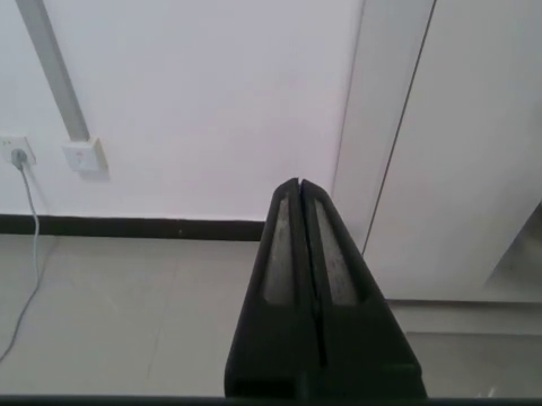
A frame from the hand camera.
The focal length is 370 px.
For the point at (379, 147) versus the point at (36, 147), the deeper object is the point at (36, 147).
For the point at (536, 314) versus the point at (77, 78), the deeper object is the point at (536, 314).
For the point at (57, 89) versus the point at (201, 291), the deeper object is the point at (201, 291).
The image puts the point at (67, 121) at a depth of 67.3 cm.
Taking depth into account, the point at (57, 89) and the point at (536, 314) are 105.2 cm apart.
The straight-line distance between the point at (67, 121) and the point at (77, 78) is 8.5 cm.
